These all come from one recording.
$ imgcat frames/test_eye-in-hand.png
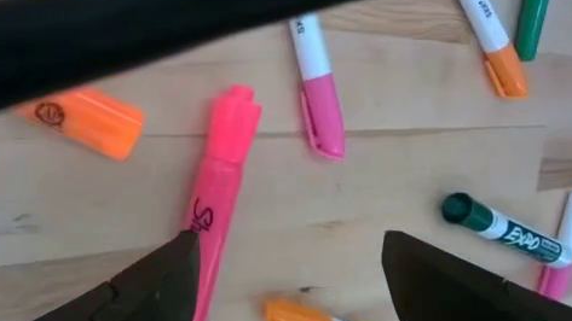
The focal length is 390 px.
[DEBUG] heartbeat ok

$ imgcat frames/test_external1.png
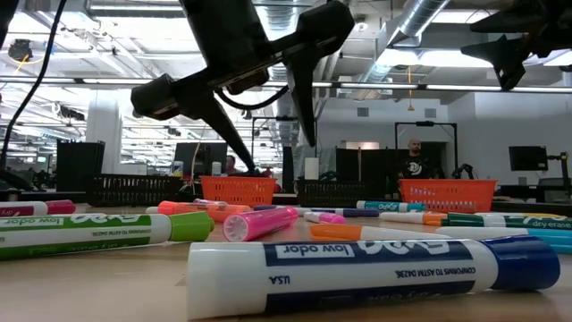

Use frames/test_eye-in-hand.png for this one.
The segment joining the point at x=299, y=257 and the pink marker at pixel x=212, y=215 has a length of 58 mm.
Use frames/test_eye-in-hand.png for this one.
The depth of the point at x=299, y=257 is 185 mm.
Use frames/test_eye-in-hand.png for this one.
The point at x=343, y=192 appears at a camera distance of 191 mm.
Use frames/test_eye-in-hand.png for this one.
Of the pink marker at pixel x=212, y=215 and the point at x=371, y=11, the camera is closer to the pink marker at pixel x=212, y=215.
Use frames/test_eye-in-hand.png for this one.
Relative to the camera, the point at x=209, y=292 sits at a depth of 151 mm.
